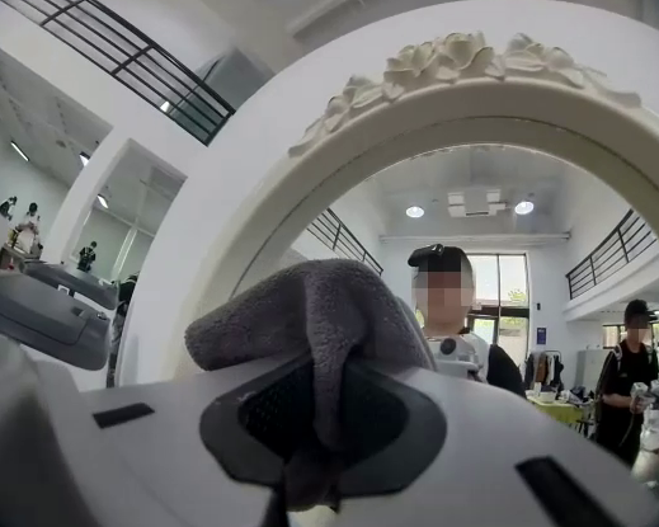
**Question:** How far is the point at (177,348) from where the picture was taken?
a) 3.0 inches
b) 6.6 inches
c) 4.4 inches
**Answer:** b

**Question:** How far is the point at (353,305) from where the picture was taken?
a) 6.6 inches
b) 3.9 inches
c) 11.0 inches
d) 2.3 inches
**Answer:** b

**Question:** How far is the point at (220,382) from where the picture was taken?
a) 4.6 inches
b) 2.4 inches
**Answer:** b

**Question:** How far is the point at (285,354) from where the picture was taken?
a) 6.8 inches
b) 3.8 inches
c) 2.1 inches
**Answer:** b

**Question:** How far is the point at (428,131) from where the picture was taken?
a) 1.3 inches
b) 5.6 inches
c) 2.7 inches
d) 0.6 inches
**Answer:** b

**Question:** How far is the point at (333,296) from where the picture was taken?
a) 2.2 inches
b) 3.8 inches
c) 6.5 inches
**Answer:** b

